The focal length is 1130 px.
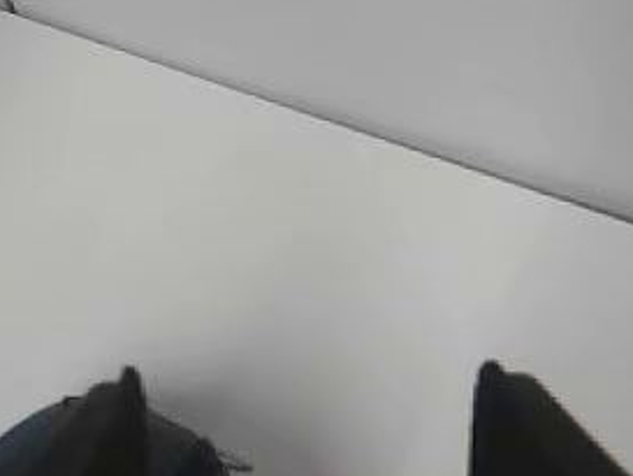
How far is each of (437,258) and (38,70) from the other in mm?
260

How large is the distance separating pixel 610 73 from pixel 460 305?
145 millimetres

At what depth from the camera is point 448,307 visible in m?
0.58

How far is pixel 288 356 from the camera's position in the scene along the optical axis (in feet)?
1.89

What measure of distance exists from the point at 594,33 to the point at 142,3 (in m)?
0.26

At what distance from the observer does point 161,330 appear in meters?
0.59

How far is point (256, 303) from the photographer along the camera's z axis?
1.932 ft

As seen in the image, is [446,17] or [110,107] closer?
[446,17]

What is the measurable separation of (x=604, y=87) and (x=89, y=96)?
0.974ft

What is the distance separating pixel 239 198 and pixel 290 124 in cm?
5.3

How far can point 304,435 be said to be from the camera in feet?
1.83

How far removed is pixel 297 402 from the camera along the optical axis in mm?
564

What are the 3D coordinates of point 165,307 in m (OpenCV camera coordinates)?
(-0.078, 0.036, 0.592)

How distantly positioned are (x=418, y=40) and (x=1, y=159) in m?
0.25

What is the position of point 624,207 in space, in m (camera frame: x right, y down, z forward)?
(0.161, -0.016, 0.594)

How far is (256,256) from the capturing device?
600 mm

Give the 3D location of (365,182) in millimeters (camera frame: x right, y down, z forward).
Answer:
(26, -30, 614)

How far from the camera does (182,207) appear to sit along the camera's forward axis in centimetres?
61.6

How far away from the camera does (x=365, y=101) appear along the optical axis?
607 mm
